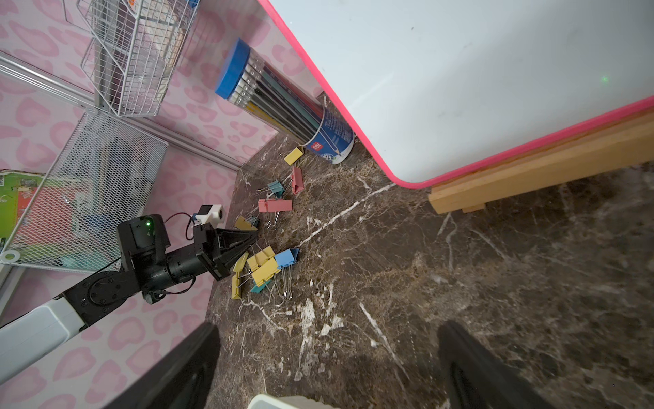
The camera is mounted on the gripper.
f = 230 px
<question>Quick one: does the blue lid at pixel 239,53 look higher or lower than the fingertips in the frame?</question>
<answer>Higher</answer>
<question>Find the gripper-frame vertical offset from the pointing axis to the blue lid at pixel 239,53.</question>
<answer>Up by 11.6 cm</answer>
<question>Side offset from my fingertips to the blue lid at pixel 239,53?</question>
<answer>Left by 9.9 cm</answer>
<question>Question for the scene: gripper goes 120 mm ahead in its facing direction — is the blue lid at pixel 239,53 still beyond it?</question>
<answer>Yes</answer>
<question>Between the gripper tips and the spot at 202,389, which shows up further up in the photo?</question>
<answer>The gripper tips</answer>
